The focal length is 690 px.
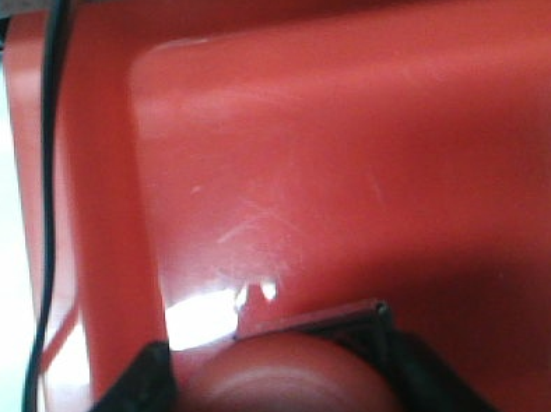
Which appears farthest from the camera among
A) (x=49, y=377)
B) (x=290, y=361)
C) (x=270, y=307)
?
(x=270, y=307)

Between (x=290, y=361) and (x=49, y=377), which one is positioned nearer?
(x=290, y=361)

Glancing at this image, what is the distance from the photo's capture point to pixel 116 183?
0.616 ft

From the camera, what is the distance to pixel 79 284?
0.169 metres

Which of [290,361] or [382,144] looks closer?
[290,361]

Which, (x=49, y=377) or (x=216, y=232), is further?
(x=216, y=232)

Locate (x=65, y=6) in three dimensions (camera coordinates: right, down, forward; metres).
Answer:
(-0.035, -0.033, 0.115)

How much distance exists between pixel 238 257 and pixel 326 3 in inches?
2.95

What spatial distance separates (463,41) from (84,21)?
104mm

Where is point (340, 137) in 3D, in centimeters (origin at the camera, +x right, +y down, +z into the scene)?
(1.9, -2.0, 19.8)

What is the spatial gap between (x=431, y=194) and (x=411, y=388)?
0.107 metres

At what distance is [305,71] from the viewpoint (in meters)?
0.199

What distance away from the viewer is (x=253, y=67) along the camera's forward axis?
0.200 meters

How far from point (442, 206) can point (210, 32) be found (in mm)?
82

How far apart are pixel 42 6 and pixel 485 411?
11.9 cm

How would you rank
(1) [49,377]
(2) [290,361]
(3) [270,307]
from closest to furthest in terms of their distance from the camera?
(2) [290,361] → (1) [49,377] → (3) [270,307]

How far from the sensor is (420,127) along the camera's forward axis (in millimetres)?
197

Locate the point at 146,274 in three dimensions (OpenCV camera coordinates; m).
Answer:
(-0.036, 0.019, 0.193)

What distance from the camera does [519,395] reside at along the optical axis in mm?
190

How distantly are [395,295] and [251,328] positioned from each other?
0.137ft

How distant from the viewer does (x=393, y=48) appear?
198 millimetres

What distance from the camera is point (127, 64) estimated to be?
0.198m

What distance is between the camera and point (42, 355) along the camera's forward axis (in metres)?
0.167
